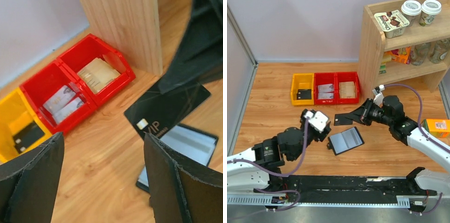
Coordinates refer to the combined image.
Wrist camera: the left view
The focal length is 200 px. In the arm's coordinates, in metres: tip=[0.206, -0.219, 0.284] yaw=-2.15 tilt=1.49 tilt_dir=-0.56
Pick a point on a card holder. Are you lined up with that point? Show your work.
Card holder: at (189, 145)
Spot straight below the gripper: (142, 204)
Gap right in the picture ~ 0.101 m
Gap up in the picture ~ 0.100 m
Picture right, in the arm's axes = (cos(yaw), sin(yaw)) = (cos(-2.15), sin(-2.15)) = (-0.547, -0.837)
Picture up, in the arm's axes = (-sin(yaw), cos(yaw)) = (0.837, -0.547)
Move = gap right * picture right + gap up * picture up = 0.101 * (-0.547, -0.837) + 0.100 * (0.837, -0.547) = (0.028, -0.139) m
Goal = tip + move = (0.206, -0.219) + (0.028, -0.139) = (0.234, -0.358) m
Length of the move = sqrt(0.028**2 + (-0.139)**2) = 0.142 m
Lined up (within 0.02 m)? 0.142 >= 0.02, so no
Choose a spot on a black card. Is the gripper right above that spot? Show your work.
Black card: at (28, 136)
Spot straight below the gripper: (142, 204)
Gap right in the picture ~ -0.279 m
Gap up in the picture ~ 0.175 m
Picture right, in the arm's axes = (cos(yaw), sin(yaw)) = (cos(-2.15), sin(-2.15)) = (-0.547, -0.837)
Picture up, in the arm's axes = (-sin(yaw), cos(yaw)) = (0.837, -0.547)
Move = gap right * picture right + gap up * picture up = -0.279 * (-0.547, -0.837) + 0.175 * (0.837, -0.547) = (0.299, 0.138) m
Goal = tip + move = (0.206, -0.219) + (0.299, 0.138) = (0.505, -0.081) m
Length of the move = sqrt(0.299**2 + 0.138**2) = 0.329 m
Lined up (within 0.02 m)? 0.329 >= 0.02, so no
